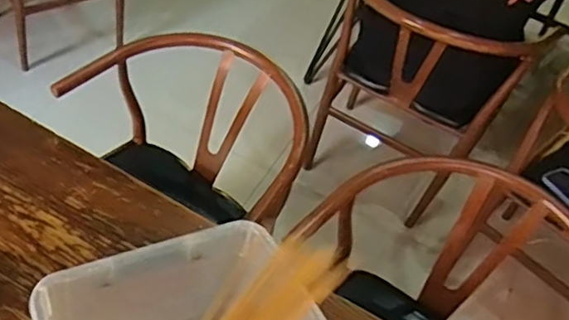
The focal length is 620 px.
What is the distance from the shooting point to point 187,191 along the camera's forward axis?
57.57 inches

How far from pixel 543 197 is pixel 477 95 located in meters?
0.658

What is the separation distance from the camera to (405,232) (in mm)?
2033

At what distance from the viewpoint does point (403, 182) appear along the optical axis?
6.831 ft

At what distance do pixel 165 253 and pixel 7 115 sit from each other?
511mm

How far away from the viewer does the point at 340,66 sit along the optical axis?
186.9 cm

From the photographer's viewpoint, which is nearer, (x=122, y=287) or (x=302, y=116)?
(x=122, y=287)

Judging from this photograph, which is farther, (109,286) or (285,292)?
(109,286)

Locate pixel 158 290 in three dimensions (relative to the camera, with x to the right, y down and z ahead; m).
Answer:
(-0.150, 0.156, 0.723)

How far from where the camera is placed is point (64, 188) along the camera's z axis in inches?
37.48

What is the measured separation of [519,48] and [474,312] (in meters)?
0.785

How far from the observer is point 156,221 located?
36.84 inches

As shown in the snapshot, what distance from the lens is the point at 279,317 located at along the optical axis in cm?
41.9

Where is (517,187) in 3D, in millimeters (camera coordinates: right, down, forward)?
(393, 50, 1172)

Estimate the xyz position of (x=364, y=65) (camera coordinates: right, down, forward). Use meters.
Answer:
(0.208, -0.257, 1.782)

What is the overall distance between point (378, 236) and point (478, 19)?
774 mm

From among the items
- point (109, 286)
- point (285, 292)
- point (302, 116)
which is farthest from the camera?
point (302, 116)

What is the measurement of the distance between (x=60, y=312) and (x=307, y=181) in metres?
1.387

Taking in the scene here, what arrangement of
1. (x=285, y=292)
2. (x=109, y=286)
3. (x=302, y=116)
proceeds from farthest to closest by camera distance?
(x=302, y=116) → (x=109, y=286) → (x=285, y=292)

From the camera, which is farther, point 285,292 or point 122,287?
point 122,287

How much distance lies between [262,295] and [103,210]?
0.583 m

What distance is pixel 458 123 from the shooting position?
5.985ft

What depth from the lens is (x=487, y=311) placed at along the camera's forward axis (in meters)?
1.940
